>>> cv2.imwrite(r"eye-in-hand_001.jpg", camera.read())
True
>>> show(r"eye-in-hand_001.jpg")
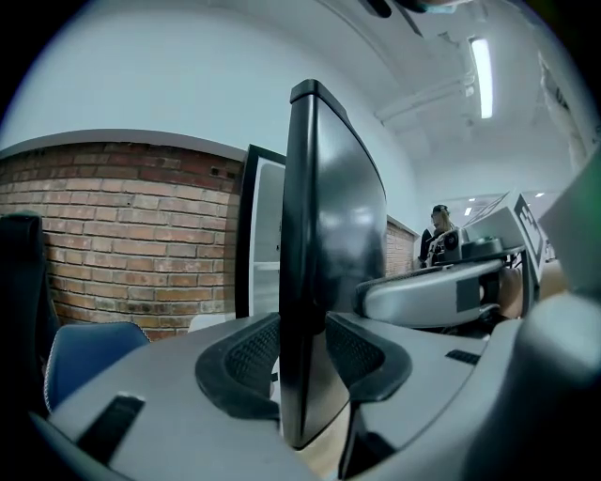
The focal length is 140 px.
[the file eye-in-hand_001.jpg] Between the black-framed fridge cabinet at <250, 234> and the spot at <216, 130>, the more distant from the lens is the spot at <216, 130>.
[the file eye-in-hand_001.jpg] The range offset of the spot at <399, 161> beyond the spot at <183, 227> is 1.197 metres.
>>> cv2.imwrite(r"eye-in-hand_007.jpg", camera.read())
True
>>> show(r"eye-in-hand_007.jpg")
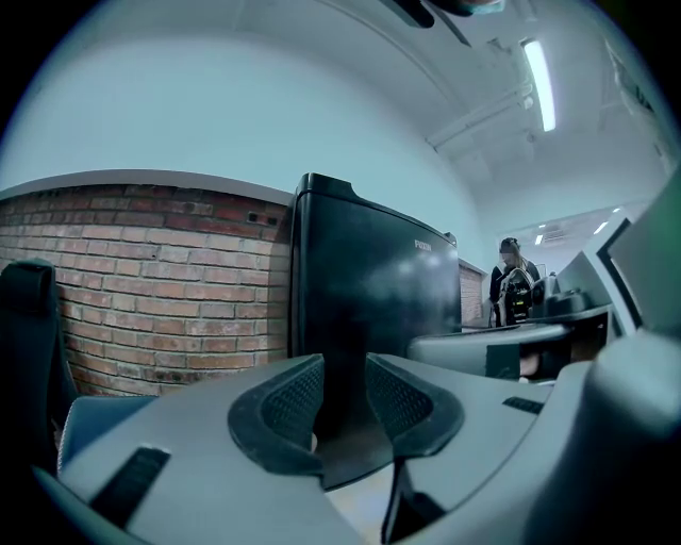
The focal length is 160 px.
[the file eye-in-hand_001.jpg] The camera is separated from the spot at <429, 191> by 2.090 metres.
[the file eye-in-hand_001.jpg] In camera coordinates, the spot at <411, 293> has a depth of 0.072 metres.
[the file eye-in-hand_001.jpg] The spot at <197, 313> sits 0.481 metres from the camera.
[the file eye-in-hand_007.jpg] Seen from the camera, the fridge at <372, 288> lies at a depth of 0.202 metres.
